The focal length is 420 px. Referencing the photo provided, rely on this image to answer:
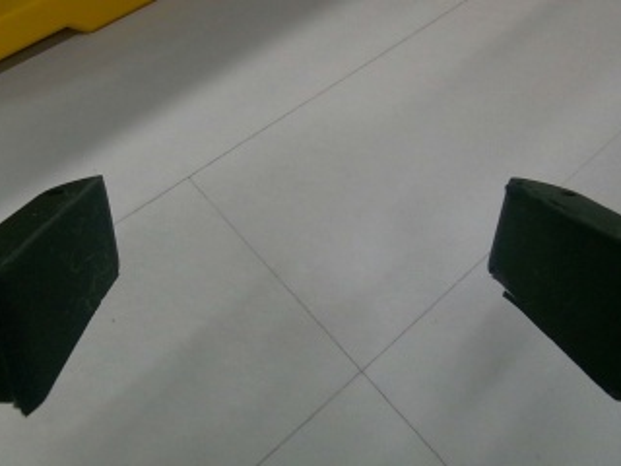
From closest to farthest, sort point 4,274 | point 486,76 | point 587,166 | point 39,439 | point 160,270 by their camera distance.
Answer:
point 4,274 → point 39,439 → point 160,270 → point 587,166 → point 486,76

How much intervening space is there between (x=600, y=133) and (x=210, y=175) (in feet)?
0.49

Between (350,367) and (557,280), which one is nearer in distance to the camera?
(557,280)

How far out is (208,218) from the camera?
0.489ft

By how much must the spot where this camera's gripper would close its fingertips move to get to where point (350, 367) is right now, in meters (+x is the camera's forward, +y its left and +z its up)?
(0.016, -0.016, -0.044)

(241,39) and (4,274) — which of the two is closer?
(4,274)

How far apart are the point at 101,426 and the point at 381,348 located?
8.3 centimetres

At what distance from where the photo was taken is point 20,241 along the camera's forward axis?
2.50 inches

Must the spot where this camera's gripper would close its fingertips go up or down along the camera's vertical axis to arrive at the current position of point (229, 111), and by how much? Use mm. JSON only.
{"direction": "up", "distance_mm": 47}

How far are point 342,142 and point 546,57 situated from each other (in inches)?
4.04

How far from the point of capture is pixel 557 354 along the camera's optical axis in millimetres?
128

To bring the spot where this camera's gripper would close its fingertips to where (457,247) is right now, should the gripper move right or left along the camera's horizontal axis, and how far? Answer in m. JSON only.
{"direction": "right", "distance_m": 0.053}

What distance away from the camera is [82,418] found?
11.4 cm

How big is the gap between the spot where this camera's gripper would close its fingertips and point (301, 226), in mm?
40

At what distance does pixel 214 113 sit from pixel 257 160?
3.2 cm

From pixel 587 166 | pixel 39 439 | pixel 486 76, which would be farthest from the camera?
pixel 486 76

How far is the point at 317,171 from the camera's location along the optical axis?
6.30 inches

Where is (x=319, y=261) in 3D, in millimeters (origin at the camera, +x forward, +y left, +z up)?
(141, -3, -9)

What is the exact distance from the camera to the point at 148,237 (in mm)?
144

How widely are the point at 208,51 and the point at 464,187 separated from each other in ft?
0.43

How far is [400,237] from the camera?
0.480 ft

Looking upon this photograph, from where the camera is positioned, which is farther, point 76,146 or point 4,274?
point 76,146

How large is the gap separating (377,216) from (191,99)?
0.10 meters

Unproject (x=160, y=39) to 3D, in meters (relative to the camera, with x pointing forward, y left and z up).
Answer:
(0.199, 0.073, 0.094)

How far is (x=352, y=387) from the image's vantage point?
0.398 feet

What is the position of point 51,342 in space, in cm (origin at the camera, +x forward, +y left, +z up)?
(6.9, 4.5, -1.9)

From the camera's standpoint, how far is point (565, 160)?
0.537ft
